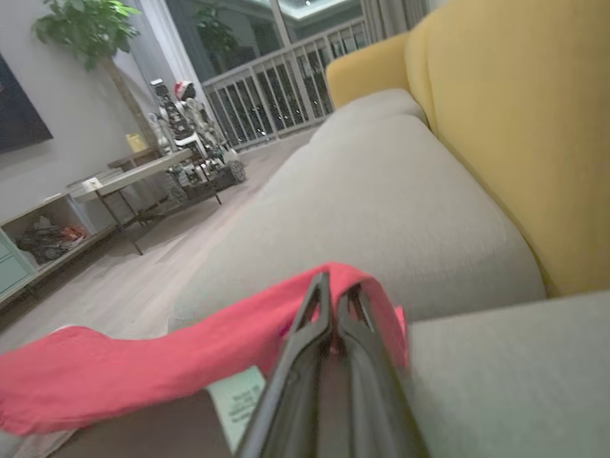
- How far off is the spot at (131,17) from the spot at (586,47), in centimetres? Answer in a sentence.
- The distance of the spot at (586,47) from the spot at (131,17) is about 401.5cm.
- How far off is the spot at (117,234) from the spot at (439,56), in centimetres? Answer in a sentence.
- The distance of the spot at (439,56) from the spot at (117,234) is about 292.5cm.
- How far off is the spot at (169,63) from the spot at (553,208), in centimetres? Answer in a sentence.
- The distance of the spot at (553,208) from the spot at (169,63) is about 428.0cm.
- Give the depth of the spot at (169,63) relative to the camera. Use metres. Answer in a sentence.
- The estimated depth of the spot at (169,63) from the camera is 3.778m.
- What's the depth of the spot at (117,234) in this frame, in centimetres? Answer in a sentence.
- In this image, the depth of the spot at (117,234) is roughly 294.8cm.
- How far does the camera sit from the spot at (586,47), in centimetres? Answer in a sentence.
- Measured from the camera, the spot at (586,47) is 26.8cm away.
